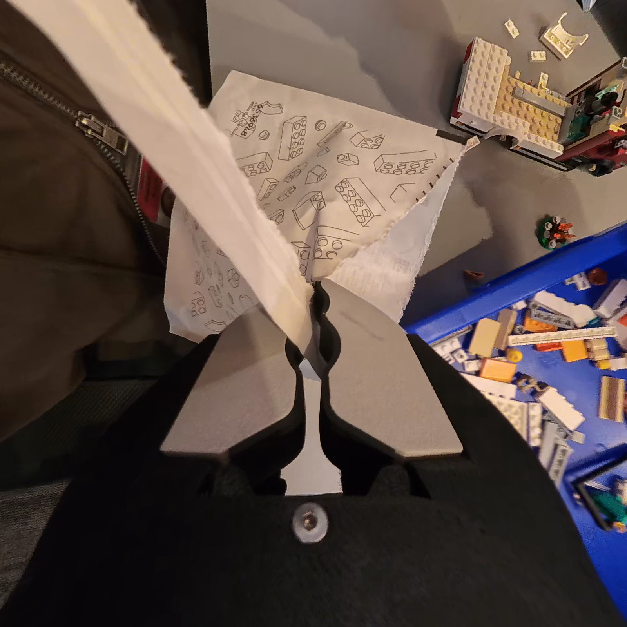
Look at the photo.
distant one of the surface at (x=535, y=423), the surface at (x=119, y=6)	The surface at (x=535, y=423).
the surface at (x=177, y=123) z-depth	5.4 cm.
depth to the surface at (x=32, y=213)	15.8 cm.
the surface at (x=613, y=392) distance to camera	23.7 cm.
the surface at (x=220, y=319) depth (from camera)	16.9 cm.
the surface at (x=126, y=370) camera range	32.1 cm.
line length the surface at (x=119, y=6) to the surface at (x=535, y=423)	30.3 cm.
